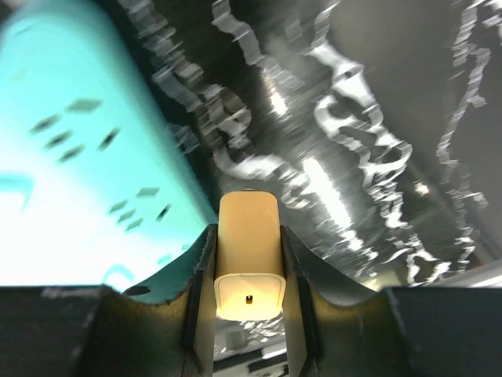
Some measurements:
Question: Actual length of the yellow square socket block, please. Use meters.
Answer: 0.06

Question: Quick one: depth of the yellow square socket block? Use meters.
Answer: 0.12

